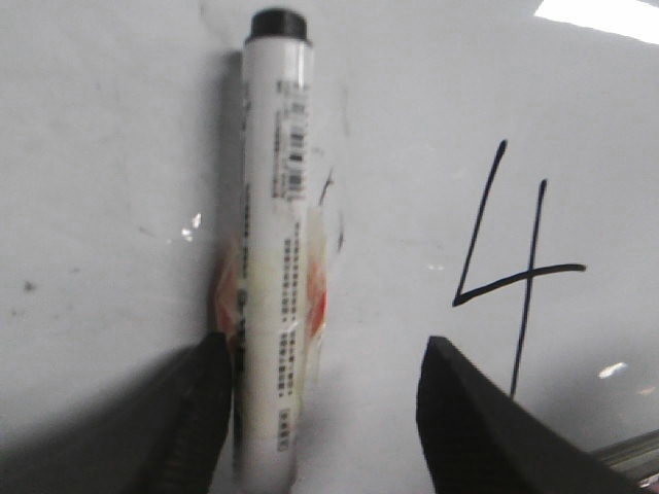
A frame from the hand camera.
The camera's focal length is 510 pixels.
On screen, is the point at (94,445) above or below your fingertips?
below
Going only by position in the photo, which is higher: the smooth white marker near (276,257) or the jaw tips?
the smooth white marker near (276,257)
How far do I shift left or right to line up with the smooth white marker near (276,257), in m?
left 0.011 m
